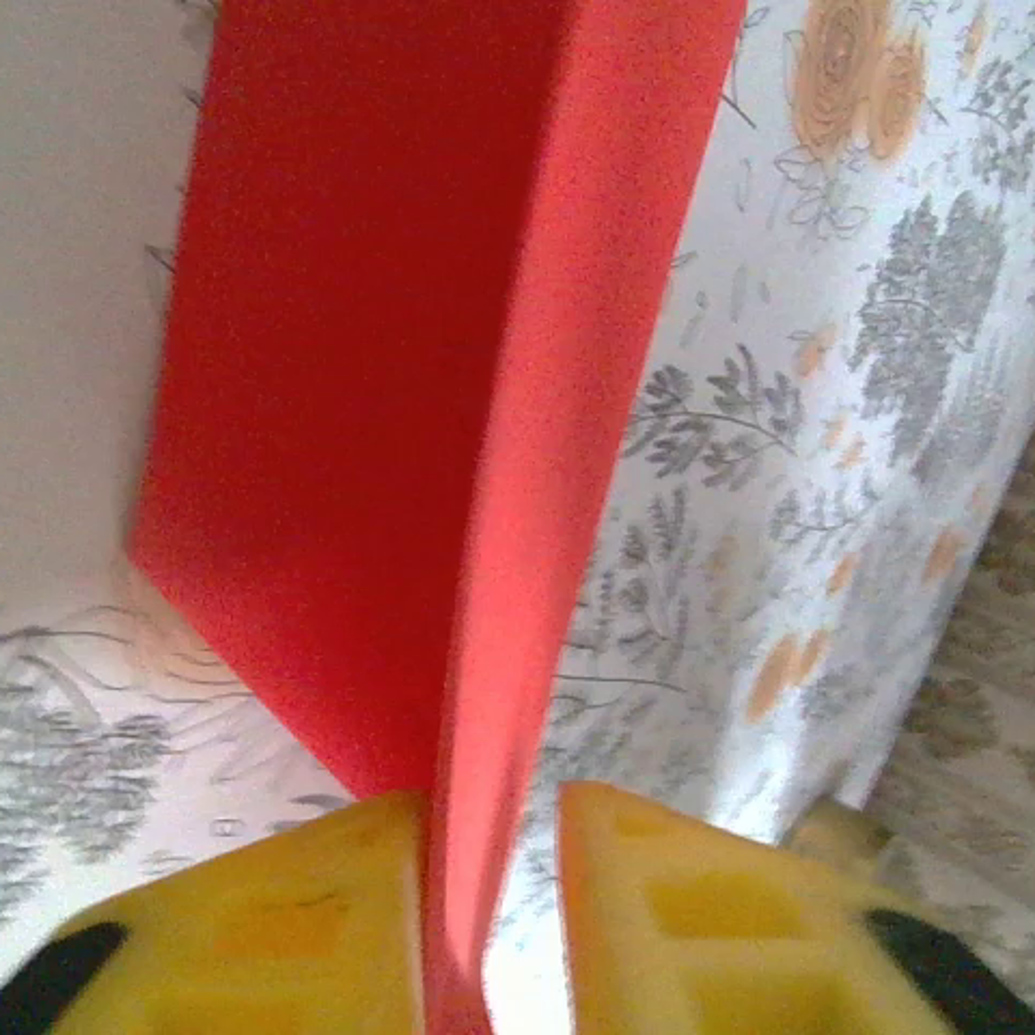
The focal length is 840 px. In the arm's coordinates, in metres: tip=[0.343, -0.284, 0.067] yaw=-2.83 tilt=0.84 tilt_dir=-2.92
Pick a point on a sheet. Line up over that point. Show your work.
Sheet: at (365, 389)
Spot straight below the gripper: (495, 826)
Offset right in the picture: about 0.006 m (as if seen from straight overhead; perspective puts the point's pixel left of the landing spot)
Offset up in the picture: about 0.044 m
Picture right, in the arm's axes = (cos(yaw), sin(yaw)) = (cos(-2.83), sin(-2.83)) = (-0.952, -0.307)
Picture up, in the arm's axes = (-sin(yaw), cos(yaw)) = (0.307, -0.952)
Move = offset right * picture right + offset up * picture up = 0.006 * (-0.952, -0.307) + 0.044 * (0.307, -0.952) = (0.008, -0.044) m
New position = tip + move = (0.343, -0.284) + (0.008, -0.044) = (0.351, -0.328) m
Length of the move = sqrt(0.008^2 + (-0.044)^2) = 0.045 m
Lined up before the move (within 0.02 m)? 0.045 >= 0.02, so no
